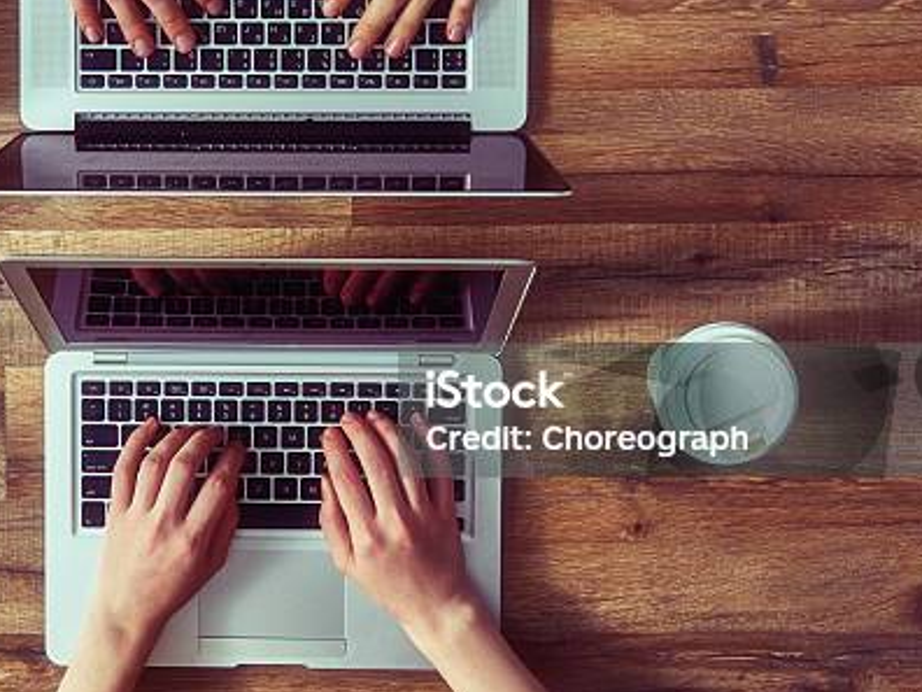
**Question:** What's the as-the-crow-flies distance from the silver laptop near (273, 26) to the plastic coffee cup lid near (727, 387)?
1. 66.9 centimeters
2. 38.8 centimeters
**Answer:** 2

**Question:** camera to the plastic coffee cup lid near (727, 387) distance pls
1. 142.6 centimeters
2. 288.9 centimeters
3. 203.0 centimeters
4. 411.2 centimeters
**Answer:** 1

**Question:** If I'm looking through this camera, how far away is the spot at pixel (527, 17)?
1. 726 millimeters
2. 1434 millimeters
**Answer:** 2

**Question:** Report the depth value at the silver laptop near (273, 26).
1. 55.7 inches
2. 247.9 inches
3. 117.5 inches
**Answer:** 1

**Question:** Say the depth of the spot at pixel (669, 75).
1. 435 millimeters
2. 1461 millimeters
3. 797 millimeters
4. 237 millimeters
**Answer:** 2

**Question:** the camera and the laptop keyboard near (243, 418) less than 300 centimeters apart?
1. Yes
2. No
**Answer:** 1

